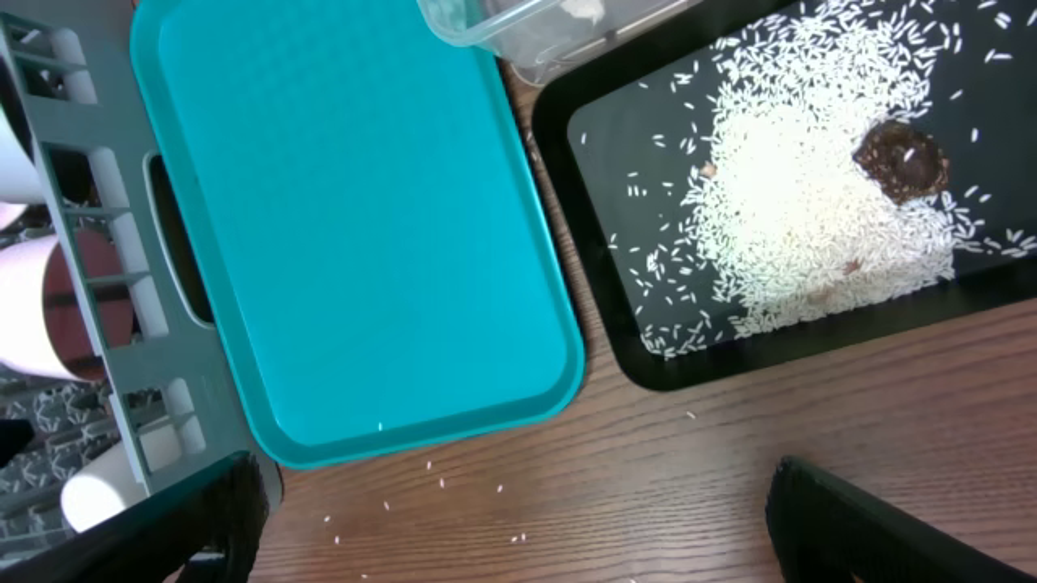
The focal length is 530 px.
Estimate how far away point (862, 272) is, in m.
0.280
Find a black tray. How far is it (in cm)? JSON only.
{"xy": [995, 282], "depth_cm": 25.4}
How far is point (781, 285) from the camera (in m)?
0.297
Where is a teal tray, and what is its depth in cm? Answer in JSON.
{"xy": [341, 143], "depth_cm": 39.3}
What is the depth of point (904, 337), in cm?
28.2
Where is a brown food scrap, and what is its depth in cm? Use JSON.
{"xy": [901, 159], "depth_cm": 25.1}
